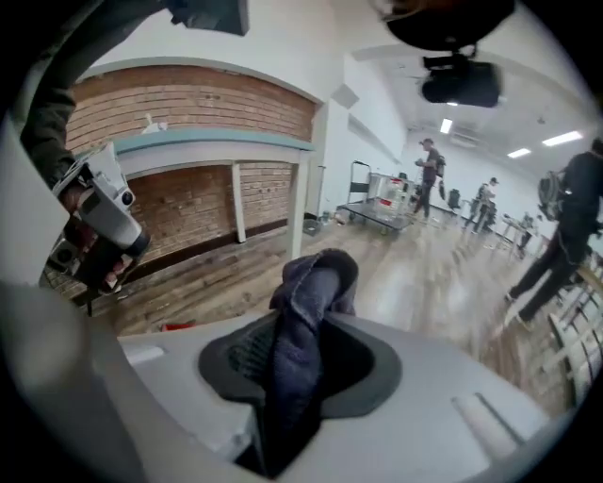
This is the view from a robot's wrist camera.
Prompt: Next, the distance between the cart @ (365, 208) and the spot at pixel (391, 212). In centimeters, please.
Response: around 46.4 centimeters

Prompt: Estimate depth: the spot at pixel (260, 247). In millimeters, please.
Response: around 1212 millimeters

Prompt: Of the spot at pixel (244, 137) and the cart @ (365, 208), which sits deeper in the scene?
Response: the cart @ (365, 208)

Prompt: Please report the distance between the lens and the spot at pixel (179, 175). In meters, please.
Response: around 0.735 meters

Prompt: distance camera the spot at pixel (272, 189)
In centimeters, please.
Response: around 136.6 centimeters

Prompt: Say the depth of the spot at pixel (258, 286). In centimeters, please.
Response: around 83.1 centimeters

